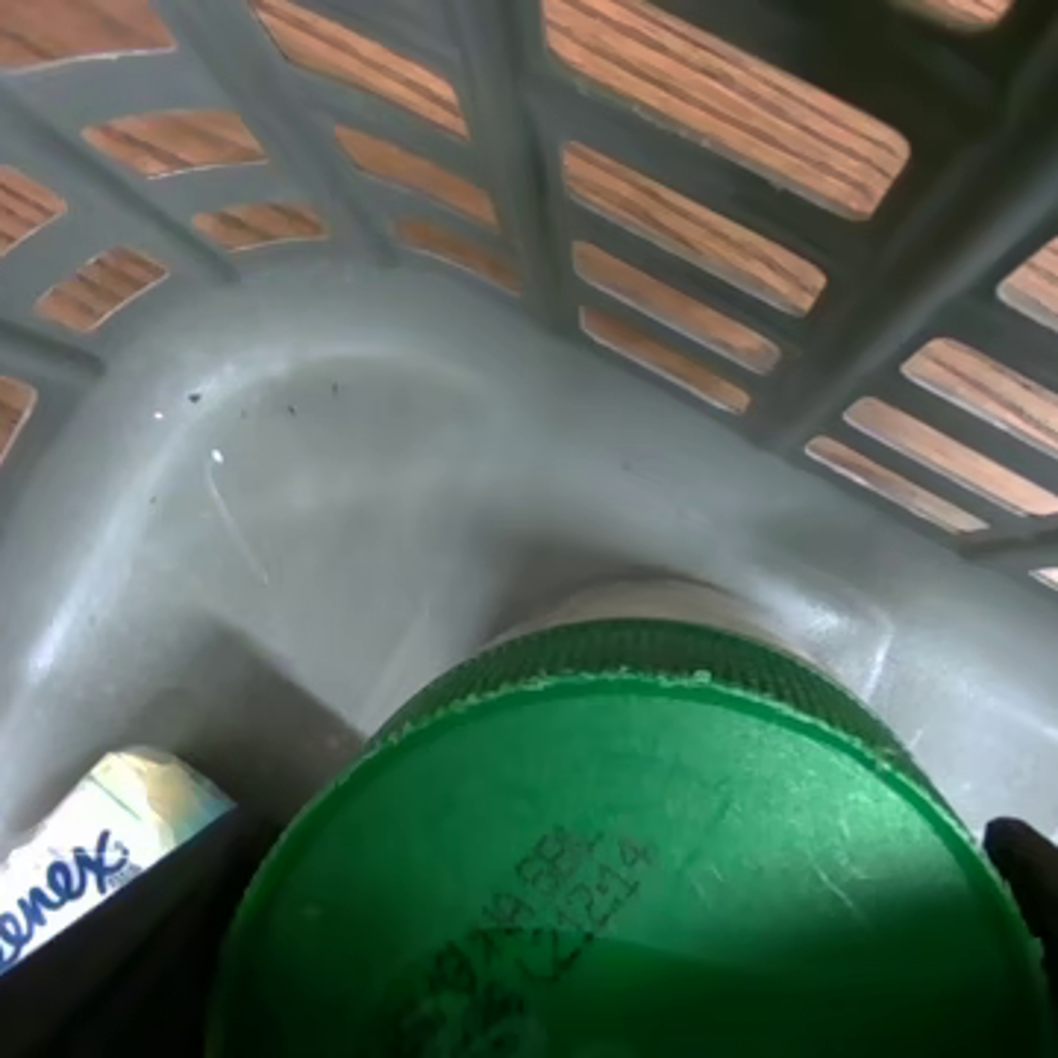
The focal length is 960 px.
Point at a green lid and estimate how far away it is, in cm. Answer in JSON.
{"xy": [633, 856], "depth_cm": 6.7}
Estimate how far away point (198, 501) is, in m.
0.160
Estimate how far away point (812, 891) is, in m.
0.067
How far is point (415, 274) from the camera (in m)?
0.150
